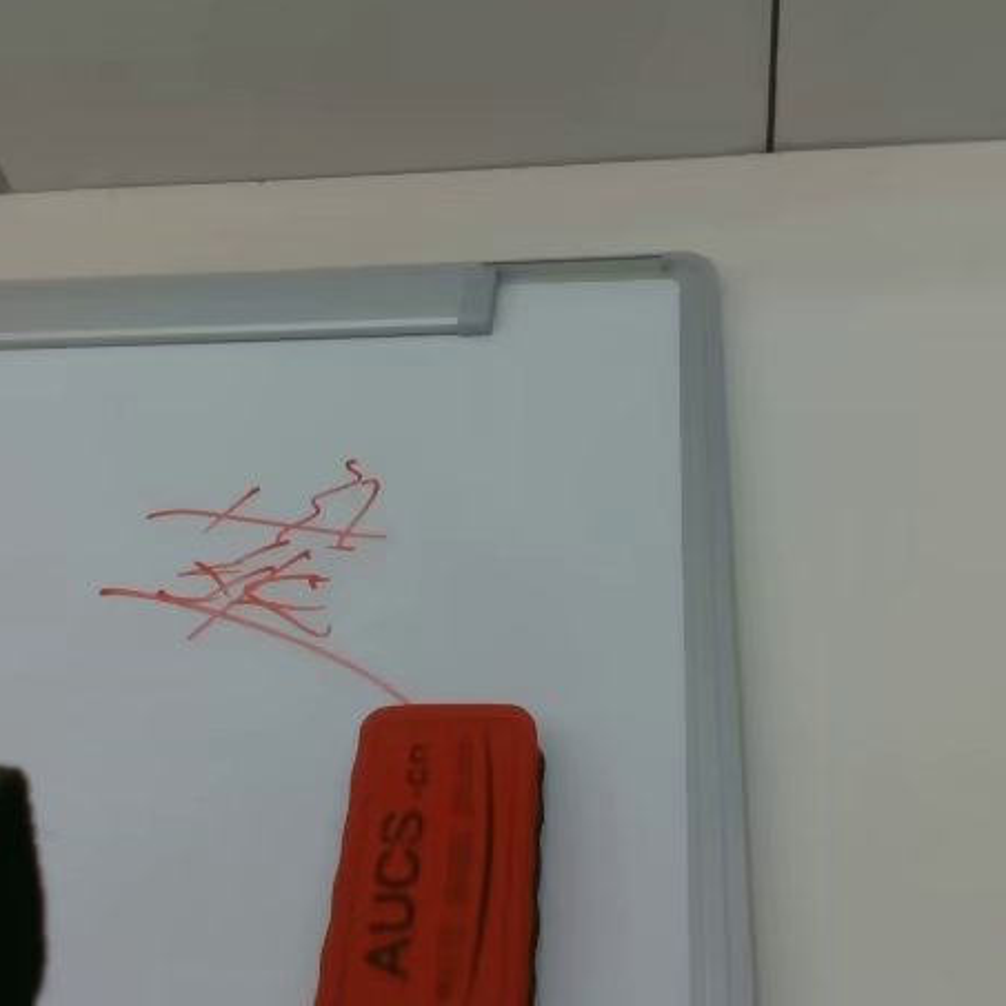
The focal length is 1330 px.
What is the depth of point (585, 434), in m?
0.528
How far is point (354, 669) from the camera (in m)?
0.460
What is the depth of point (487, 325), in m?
0.584
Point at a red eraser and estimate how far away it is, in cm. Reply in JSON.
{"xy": [431, 851], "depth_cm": 38.3}
